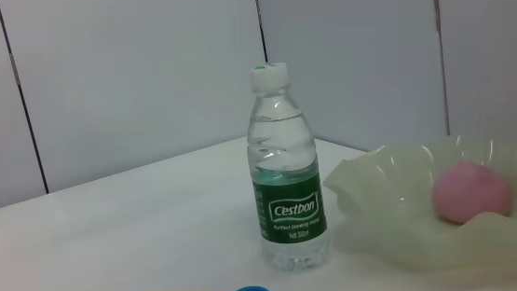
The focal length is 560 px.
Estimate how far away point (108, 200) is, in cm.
77.3
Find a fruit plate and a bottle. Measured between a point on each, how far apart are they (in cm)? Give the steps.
Fruit plate: pixel (383, 187), depth ≈ 57.8 cm
Bottle: pixel (281, 148), depth ≈ 46.9 cm
Difference in the image plane ≈ 12.3 cm
Depth difference = 57.8 - 46.9 = 10.9 cm
Straight-line distance = √(difference in the image plane² + depth difference²) = √(12.3² + 10.9²) = 16.4 cm
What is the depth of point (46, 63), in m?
0.83
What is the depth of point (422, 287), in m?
0.44
